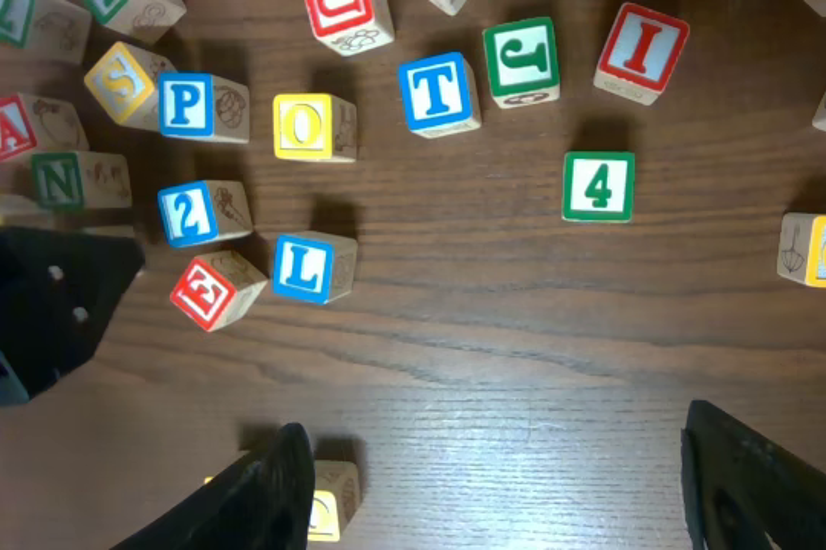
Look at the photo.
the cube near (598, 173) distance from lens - 21.6 cm
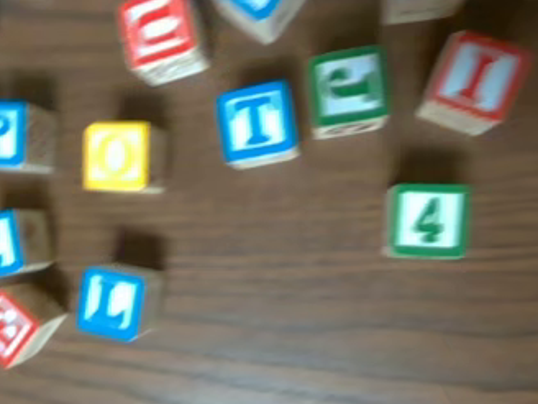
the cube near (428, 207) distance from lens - 22.0 cm
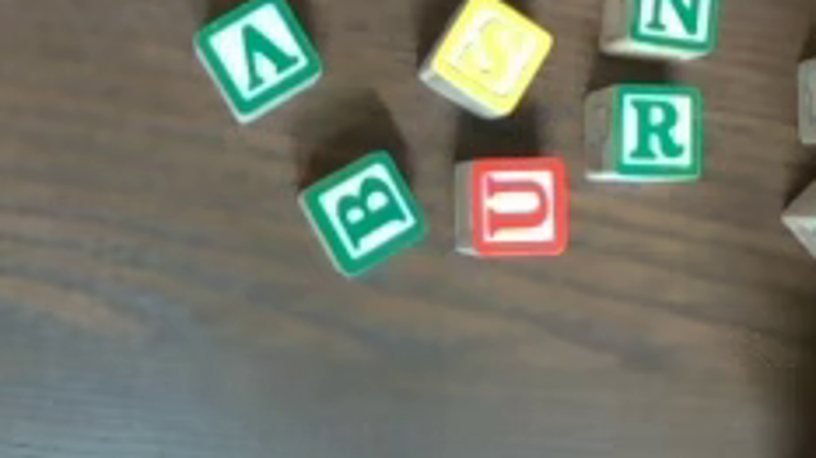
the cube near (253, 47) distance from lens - 35.1 cm
